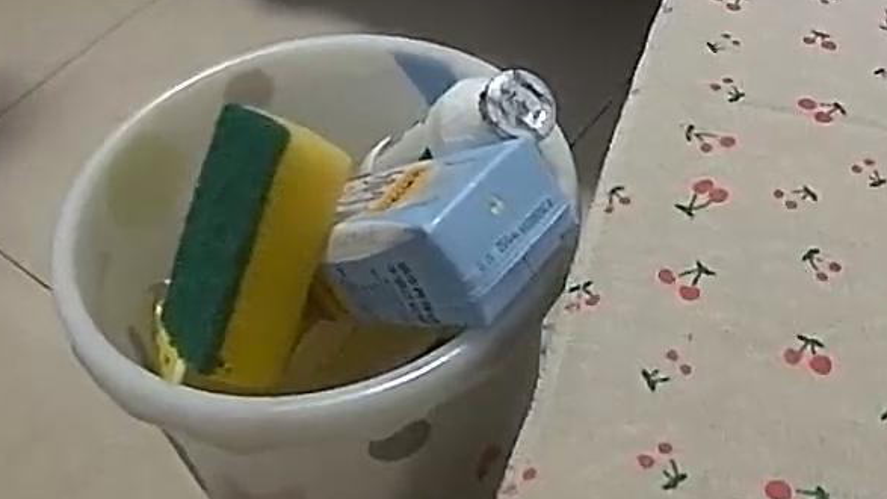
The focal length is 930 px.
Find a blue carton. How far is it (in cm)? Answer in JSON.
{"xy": [451, 239], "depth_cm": 25.5}
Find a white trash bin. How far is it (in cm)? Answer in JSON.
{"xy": [366, 486], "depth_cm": 29.9}
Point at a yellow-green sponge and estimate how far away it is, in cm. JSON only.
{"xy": [265, 192], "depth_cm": 28.1}
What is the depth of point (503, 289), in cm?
26.7
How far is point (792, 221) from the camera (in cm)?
28.3
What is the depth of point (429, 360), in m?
0.26
